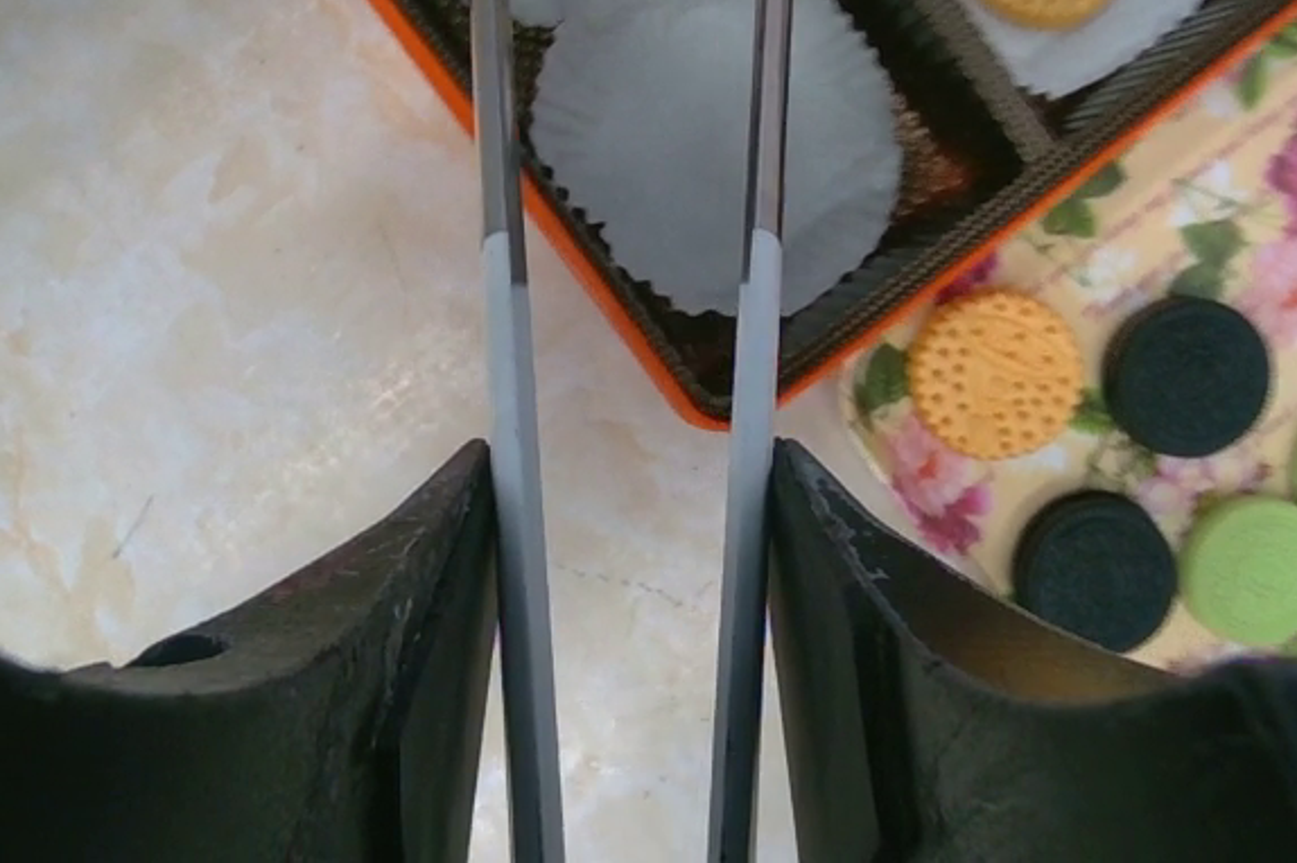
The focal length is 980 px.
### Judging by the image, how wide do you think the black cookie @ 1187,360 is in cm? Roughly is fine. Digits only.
5

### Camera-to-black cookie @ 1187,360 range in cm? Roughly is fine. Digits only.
27

